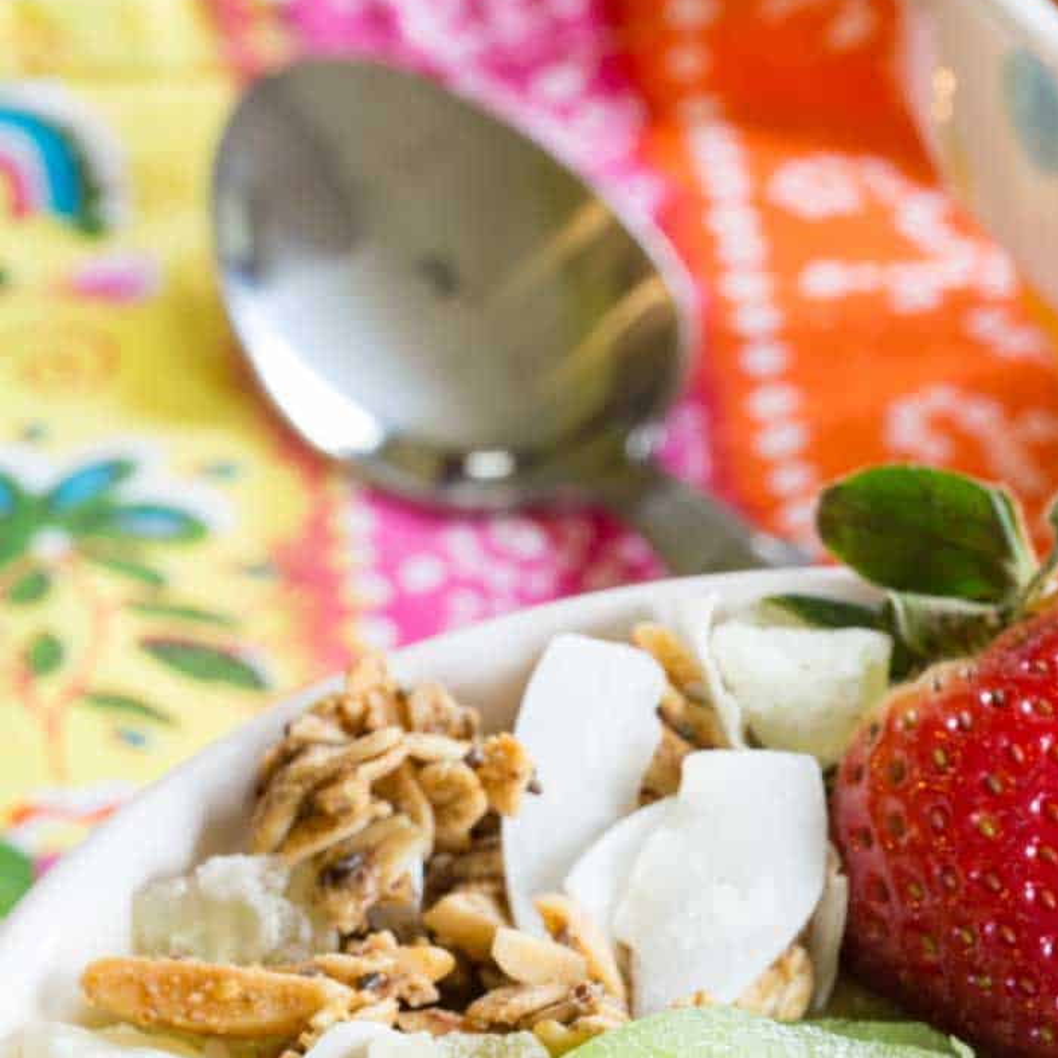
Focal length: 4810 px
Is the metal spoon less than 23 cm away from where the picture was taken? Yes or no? no
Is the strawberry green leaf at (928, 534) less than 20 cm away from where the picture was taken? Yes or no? no
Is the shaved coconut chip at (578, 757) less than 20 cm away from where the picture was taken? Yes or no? no
